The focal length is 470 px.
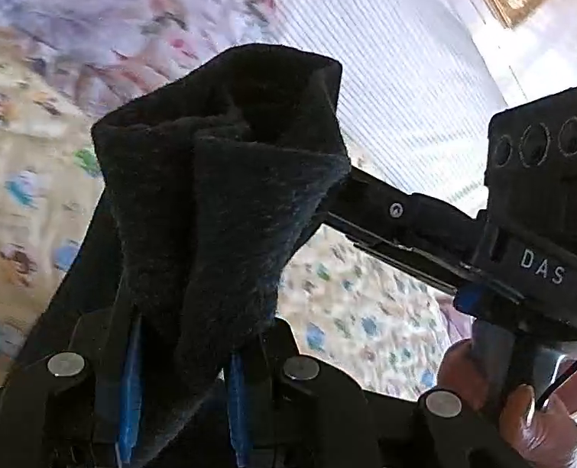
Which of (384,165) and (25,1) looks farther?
(384,165)

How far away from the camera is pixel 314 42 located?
2.172ft

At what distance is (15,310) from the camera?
0.815 ft

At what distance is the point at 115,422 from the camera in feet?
0.244

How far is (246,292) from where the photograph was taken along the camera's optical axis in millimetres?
94

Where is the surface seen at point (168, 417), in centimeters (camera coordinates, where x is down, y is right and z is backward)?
(4.6, -2.7, -10.7)

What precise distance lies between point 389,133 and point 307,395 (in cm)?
80.1

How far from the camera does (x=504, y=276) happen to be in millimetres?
140

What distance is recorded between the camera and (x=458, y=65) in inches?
31.94

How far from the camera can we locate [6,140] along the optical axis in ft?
0.962

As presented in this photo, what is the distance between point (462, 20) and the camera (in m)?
0.818

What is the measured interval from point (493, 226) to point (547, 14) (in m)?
1.080

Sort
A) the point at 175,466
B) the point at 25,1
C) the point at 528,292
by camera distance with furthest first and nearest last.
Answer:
the point at 25,1 > the point at 175,466 > the point at 528,292

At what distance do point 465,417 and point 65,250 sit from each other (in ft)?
0.958

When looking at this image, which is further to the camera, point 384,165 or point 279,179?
point 384,165

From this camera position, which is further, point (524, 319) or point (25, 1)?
point (25, 1)

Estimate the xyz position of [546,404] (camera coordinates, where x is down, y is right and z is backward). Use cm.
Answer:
(8.4, 12.5, -19.0)

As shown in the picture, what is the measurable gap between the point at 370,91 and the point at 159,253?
2.391 ft

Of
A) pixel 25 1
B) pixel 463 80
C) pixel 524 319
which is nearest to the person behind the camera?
pixel 524 319

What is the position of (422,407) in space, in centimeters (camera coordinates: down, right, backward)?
(3.3, 2.6, -8.2)

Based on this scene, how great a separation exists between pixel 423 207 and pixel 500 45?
1029mm

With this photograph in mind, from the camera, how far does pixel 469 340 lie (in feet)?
0.688
